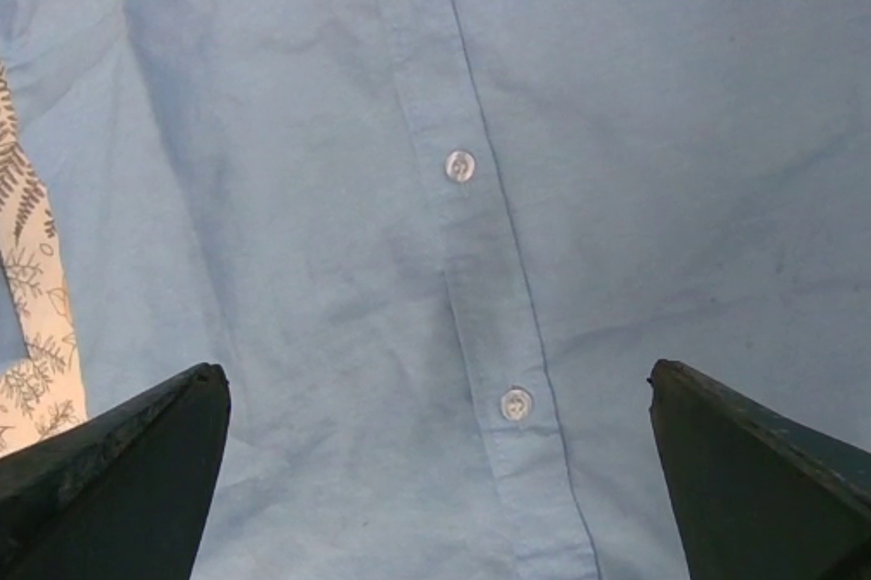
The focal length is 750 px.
Along the viewing direction, how far away is the shirt near (492, 132) in mm?
279mm
What's the horizontal offset of the shirt near (492, 132) from the tool tip in this view in mm?
19mm right
